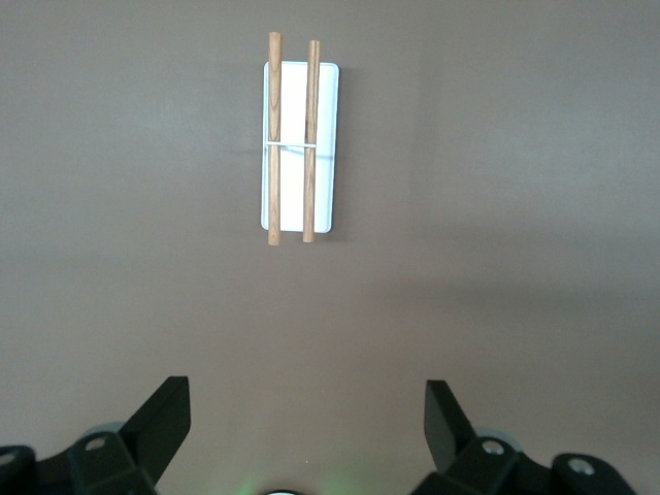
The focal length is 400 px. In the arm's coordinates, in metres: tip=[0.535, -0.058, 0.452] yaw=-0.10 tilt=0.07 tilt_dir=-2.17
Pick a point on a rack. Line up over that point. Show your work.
Rack: at (299, 145)
Where the gripper would land: (337, 247)
Offset right in the image ≈ -0.041 m
Offset up in the image ≈ 0.141 m
Image right, in the arm's axes = (cos(yaw), sin(yaw)) = (cos(-0.10), sin(-0.10)) = (0.995, -0.100)
Image up, in the arm's axes = (-sin(yaw), cos(yaw)) = (0.100, 0.995)
Move = offset right · image right + offset up · image up = -0.041 · (0.995, -0.100) + 0.141 · (0.100, 0.995) = (-0.027, 0.144) m
Target = tip + move = (0.535, -0.058) + (-0.027, 0.144) = (0.508, 0.086) m
Distance to move = √((-0.027)² + 0.144²) = 0.147 m
Lined up before the move (within 0.02 m)? 0.147 ≥ 0.02, so no
